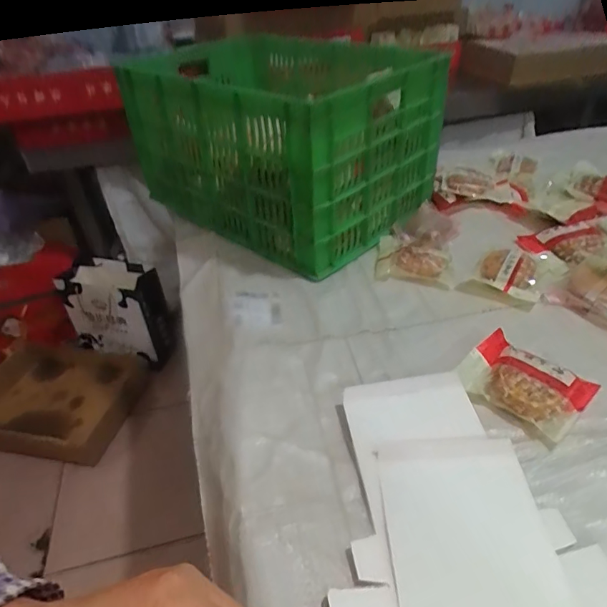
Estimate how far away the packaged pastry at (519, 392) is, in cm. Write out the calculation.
Opposite edges: (469, 351), (580, 416)
Physical span ≈ 13.4 cm
Apparent span = √((580 - 469)² + (416 - 351)²) = 129 px
Focal length ≈ 450 px
Depth = focal length × physical span / apparent span = 450 × 13.4 / 129 = 46.7 cm
